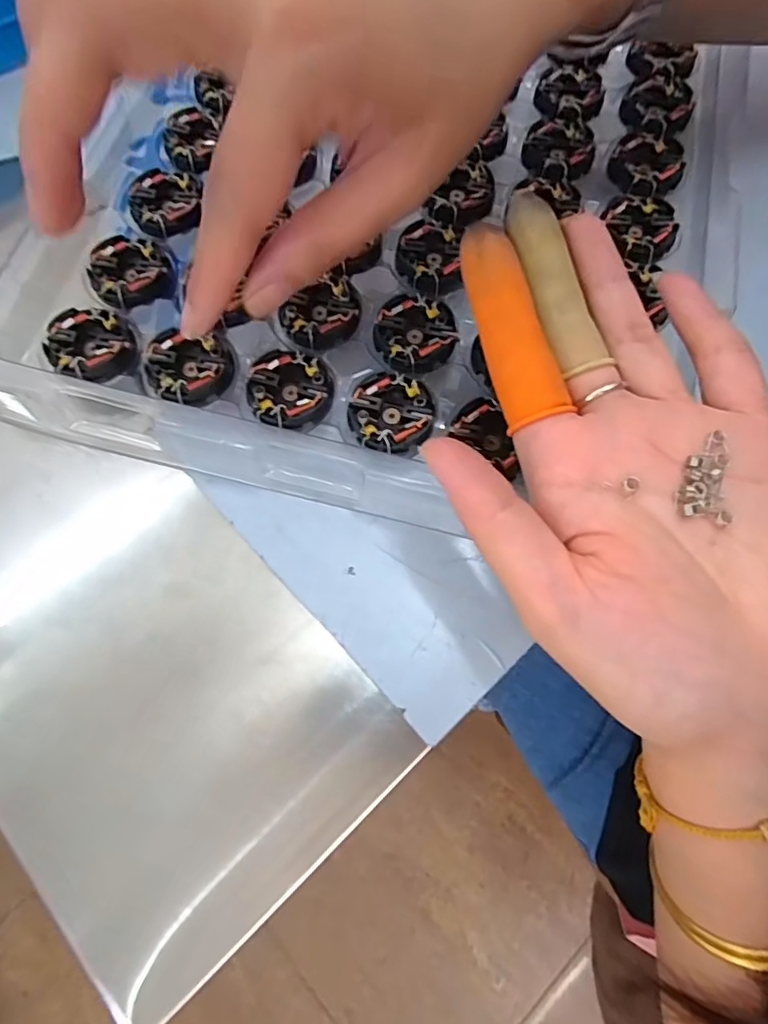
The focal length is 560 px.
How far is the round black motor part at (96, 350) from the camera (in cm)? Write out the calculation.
Endpoints: (42, 346), (138, 346)
True size ≈ 3.7 cm
Size in the image = 138 - 42 = 96 px
Depth = focal length * true size / size in the image = 560 * 3.7 / 96 = 21.6 cm
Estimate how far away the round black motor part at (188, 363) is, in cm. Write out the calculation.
Endpoints: (141, 366), (236, 366)
True size ≈ 3.6 cm
Size in the image = 236 - 141 = 95 px
Depth = focal length * true size / size in the image = 560 * 3.6 / 95 = 21.2 cm
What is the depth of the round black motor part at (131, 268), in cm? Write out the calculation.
Endpoints: (86, 273), (176, 273)
True size ≈ 3.7 cm
Size in the image = 176 - 86 = 90 px
Depth = focal length * true size / size in the image = 560 * 3.7 / 90 = 23.0 cm
